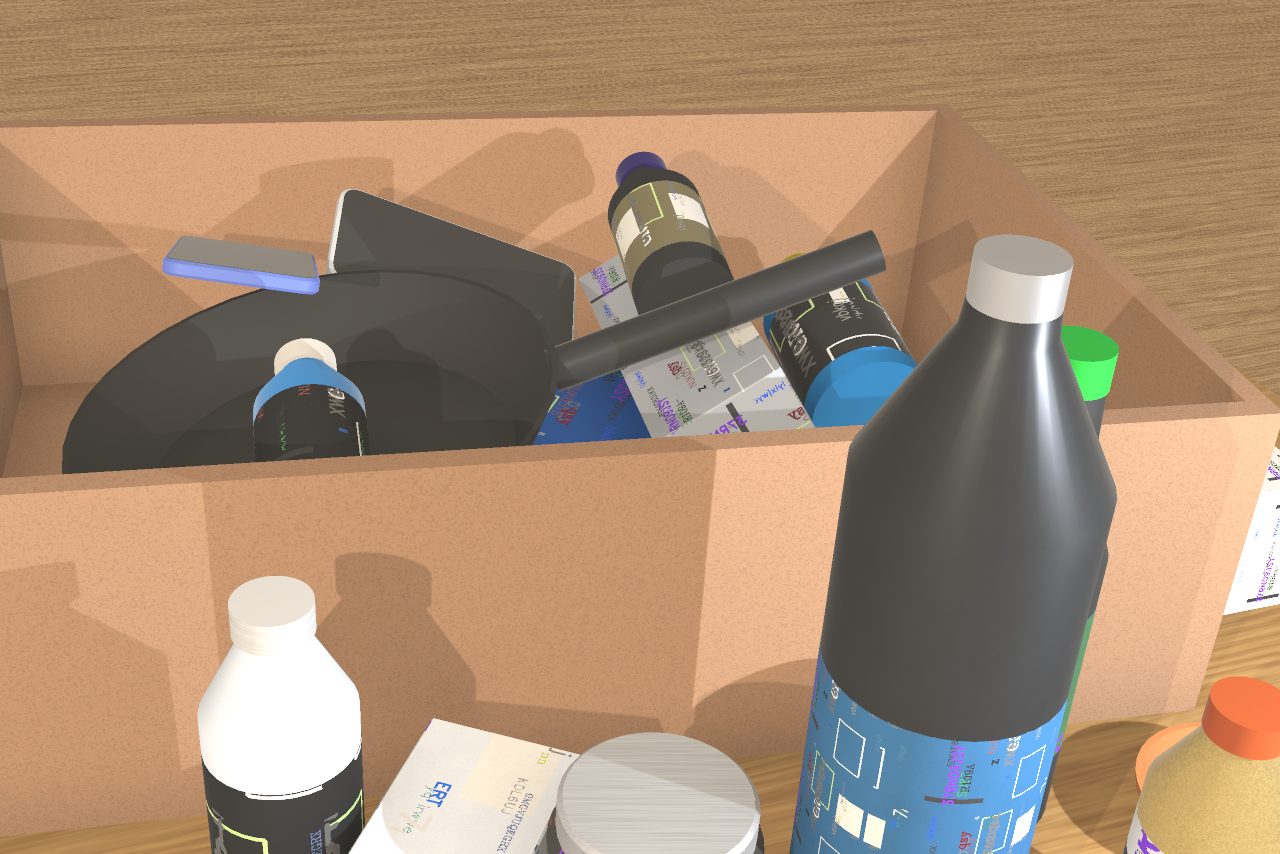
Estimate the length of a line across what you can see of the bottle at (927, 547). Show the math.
Physical span: about 8.5 cm
Edges: (836, 534), (1098, 572)
Span in pixels = sqrt((1098 - 836)^2 + (572 - 534)^2) = 265 px
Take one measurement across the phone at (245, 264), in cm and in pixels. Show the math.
Physical span: about 7.3 cm
Edges: (168, 254), (318, 275)
Span in pixels = sqrt((318 - 168)^2 + (275 - 254)^2) = 151 px
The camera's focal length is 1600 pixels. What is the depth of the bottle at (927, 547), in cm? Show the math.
Distance = focal length * physical span / span in pixels = 1600 * 8.5 / 265 = 51.3 cm
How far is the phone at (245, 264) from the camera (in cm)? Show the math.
Distance = focal length * physical span / span in pixels = 1600 * 7.3 / 151 = 77.4 cm
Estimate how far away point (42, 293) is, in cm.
96.3
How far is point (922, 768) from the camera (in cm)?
53.8
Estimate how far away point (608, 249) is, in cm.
102.8
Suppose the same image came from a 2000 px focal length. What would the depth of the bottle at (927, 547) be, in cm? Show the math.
Distance = focal length * physical span / span in pixels = 2000 * 8.5 / 265 = 64.2 cm
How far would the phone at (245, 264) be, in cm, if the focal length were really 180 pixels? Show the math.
Distance = focal length * physical span / span in pixels = 180 * 7.3 / 151 = 8.7 cm
